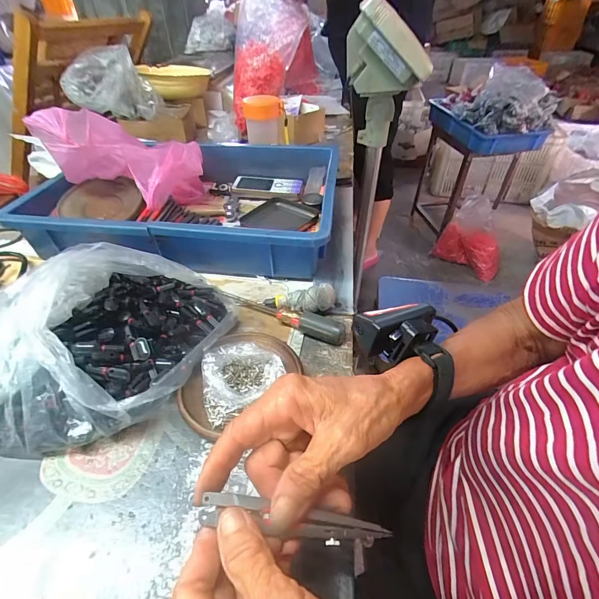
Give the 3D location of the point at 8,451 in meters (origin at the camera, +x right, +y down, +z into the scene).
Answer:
(-0.245, 0.128, 0.291)

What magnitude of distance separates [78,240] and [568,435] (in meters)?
0.530

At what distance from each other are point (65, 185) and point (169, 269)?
0.267 metres

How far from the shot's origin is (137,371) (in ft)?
1.049

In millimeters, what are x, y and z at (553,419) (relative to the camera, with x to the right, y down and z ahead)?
(163, 77, 222)

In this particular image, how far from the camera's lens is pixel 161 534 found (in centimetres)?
25.0

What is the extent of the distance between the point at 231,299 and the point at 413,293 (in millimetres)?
957

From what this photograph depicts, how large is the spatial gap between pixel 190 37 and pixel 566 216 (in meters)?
1.447

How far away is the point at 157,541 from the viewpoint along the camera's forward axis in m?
0.247

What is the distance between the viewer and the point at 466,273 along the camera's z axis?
144.8 cm

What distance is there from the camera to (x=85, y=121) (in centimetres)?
46.4

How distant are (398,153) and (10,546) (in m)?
2.172

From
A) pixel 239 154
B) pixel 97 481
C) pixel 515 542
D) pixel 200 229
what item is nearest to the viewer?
pixel 515 542

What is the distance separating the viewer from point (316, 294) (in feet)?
1.289

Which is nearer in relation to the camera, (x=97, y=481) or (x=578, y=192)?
(x=97, y=481)

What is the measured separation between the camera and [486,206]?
141.7cm

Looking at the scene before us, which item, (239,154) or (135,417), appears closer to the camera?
(135,417)

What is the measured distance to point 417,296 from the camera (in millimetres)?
1229

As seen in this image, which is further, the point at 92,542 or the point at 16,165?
the point at 16,165

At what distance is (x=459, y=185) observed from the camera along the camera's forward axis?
139.6cm

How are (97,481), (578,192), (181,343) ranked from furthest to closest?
(578,192) → (181,343) → (97,481)

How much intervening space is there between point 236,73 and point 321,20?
93.3 cm

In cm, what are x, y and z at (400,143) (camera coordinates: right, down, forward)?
(58.9, -90.6, 200.7)
